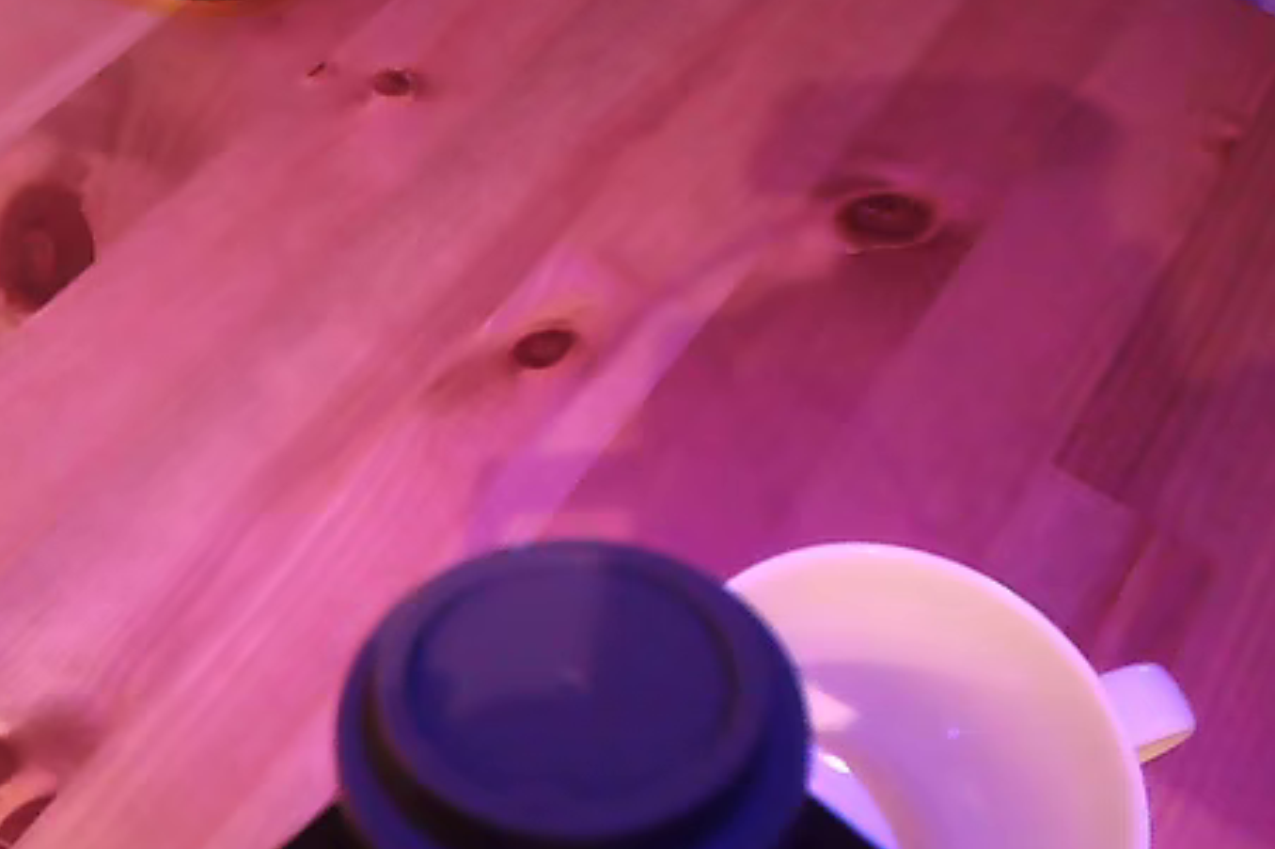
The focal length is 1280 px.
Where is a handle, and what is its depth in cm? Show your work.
Position in the image: (1143, 703)
Endpoints: (1131, 667), (1171, 747)
Size in pixels = √((1171 − 1131)² + (747 − 667)²) = 89 px
Real size ≈ 1.5 cm
Distance from the camera = focal length × real size / size in pixels = 1280 × 1.5 / 89 = 21.6 cm
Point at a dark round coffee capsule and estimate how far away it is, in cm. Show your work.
Position in the image: (576, 720)
Endpoints: (334, 741), (805, 752)
Size in pixels = √((805 − 334)² + (752 − 741)²) = 471 px
Real size ≈ 3.1 cm
Distance from the camera = focal length × real size / size in pixels = 1280 × 3.1 / 471 = 8.4 cm
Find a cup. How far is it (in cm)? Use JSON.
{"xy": [985, 751], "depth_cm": 23.1}
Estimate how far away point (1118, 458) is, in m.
0.322
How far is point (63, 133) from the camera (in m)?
0.353
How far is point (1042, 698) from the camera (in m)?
0.218
